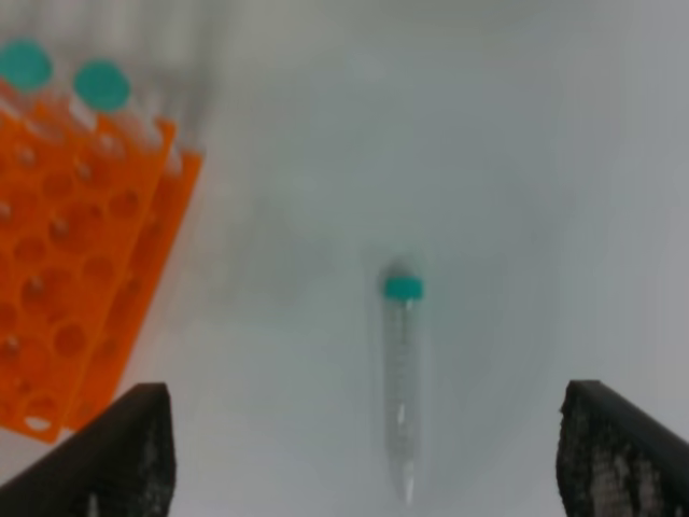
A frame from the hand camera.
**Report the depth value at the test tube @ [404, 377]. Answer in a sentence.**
The test tube @ [404, 377] has a depth from the camera of 0.348 meters.

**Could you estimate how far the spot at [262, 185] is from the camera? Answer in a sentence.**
The spot at [262, 185] is at a depth of 0.382 meters.

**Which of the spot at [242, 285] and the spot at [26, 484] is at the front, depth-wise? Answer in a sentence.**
Comparing the spot at [242, 285] and the spot at [26, 484], the smaller distance from the camera belongs to the spot at [26, 484].

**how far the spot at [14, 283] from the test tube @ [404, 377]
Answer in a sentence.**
Between the spot at [14, 283] and the test tube @ [404, 377], the distance is 0.202 meters.

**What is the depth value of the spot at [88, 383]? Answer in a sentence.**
The photo places the spot at [88, 383] at a depth of 0.344 meters.

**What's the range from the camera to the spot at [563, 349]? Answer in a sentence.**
The distance from the camera to the spot at [563, 349] comes out to 0.347 meters.

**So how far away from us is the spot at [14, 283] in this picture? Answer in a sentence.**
Seen from the camera, the spot at [14, 283] lies at a depth of 0.327 meters.

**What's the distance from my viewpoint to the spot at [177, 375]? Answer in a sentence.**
The estimated depth of the spot at [177, 375] from the camera is 0.355 meters.

